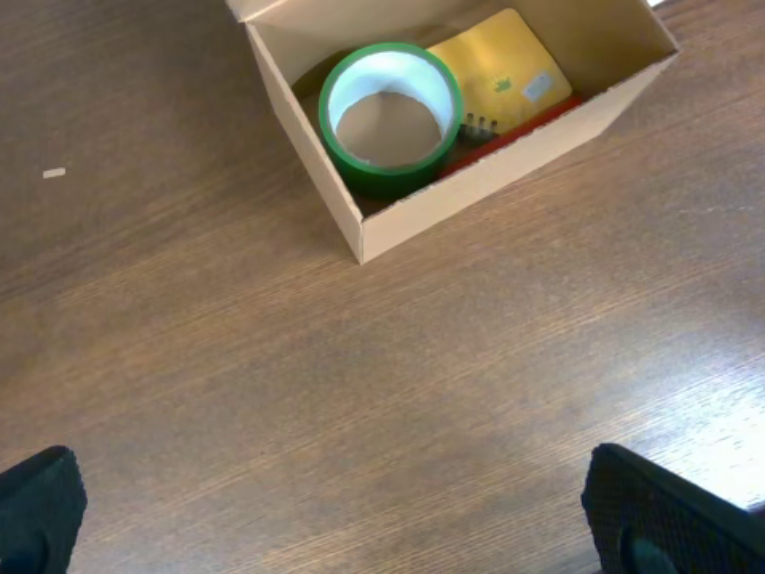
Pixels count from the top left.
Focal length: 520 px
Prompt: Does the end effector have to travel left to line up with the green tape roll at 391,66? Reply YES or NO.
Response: NO

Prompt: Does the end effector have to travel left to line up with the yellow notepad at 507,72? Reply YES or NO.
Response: NO

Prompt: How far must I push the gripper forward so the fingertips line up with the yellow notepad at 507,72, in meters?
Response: approximately 0.320 m

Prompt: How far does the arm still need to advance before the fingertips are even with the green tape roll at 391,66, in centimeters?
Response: approximately 30.9 cm

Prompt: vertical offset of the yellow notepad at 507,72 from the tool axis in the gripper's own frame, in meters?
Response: 0.049 m up

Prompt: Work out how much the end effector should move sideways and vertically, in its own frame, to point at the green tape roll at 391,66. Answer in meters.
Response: 0.034 m to the right / 0.053 m up

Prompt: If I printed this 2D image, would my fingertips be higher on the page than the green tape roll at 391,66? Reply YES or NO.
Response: NO

